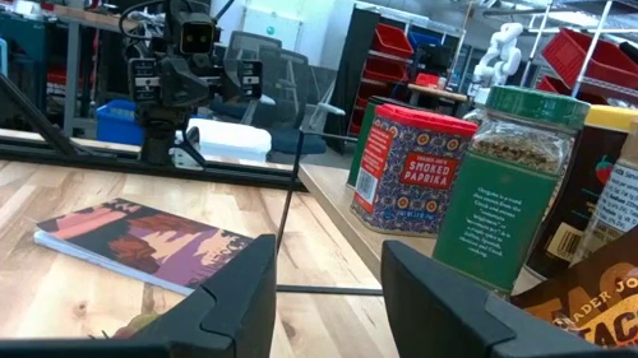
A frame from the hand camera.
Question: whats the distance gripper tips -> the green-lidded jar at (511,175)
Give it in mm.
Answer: Roughly 128 millimeters.

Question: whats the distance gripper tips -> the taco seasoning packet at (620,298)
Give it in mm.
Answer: Roughly 153 millimeters.

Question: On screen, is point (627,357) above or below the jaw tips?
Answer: Below.

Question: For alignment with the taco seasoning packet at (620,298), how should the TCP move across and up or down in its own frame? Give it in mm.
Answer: 133 millimeters to the right, then 54 millimeters down.

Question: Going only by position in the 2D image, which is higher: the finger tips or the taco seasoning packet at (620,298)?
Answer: The finger tips.

